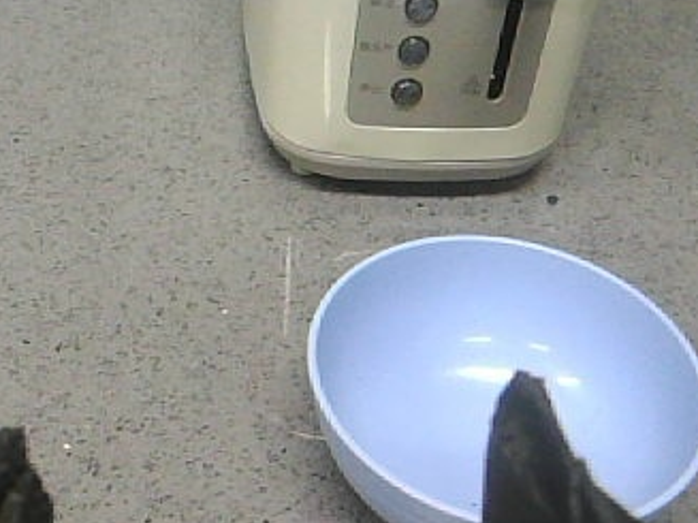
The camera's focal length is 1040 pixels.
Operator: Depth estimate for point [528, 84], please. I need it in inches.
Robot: 18.7 inches
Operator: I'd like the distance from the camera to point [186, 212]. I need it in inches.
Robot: 19.3 inches
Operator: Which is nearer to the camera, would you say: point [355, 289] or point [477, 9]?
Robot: point [355, 289]
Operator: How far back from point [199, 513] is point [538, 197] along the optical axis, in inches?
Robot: 6.4 inches
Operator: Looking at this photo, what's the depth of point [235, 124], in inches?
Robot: 21.6 inches
